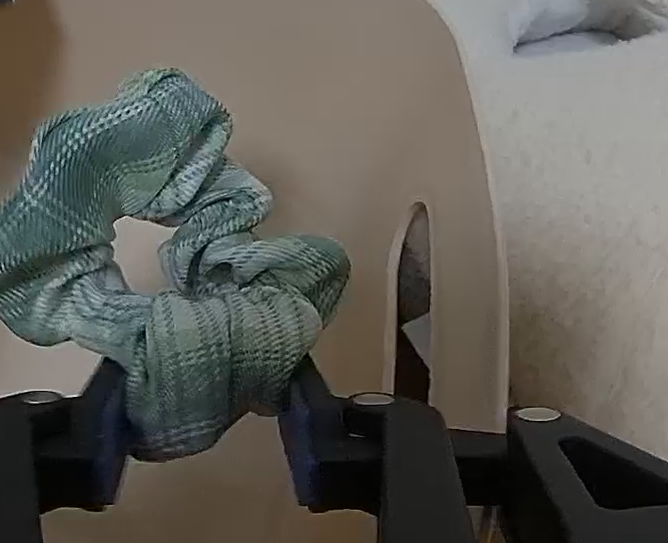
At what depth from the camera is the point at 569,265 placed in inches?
7.37

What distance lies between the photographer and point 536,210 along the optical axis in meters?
0.194

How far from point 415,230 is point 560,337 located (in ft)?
0.162

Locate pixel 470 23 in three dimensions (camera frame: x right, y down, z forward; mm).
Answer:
(52, -89, 261)

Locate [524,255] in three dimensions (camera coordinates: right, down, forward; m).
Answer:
(0.051, -0.003, 0.194)

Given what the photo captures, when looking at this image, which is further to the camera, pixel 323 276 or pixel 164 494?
pixel 164 494

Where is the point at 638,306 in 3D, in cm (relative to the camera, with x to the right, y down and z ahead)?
(7.6, 1.0, 17.7)

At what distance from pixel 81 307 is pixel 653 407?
138 mm

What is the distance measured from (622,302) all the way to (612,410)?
2.8cm

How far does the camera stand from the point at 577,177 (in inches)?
7.54

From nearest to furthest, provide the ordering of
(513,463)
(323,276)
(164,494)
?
(513,463)
(323,276)
(164,494)

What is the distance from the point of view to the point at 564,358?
0.189 meters

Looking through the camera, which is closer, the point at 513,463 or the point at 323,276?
the point at 513,463

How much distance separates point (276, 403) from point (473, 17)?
19.1cm

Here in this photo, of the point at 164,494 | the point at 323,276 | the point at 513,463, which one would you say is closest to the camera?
the point at 513,463

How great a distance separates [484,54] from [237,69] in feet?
0.269

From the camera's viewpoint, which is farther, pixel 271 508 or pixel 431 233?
pixel 271 508

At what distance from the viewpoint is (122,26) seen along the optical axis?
0.751 ft

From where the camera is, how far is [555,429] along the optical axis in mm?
94

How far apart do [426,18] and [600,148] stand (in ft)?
0.198

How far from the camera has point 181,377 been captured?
0.389ft

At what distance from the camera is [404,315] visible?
0.209 m

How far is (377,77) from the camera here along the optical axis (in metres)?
0.222
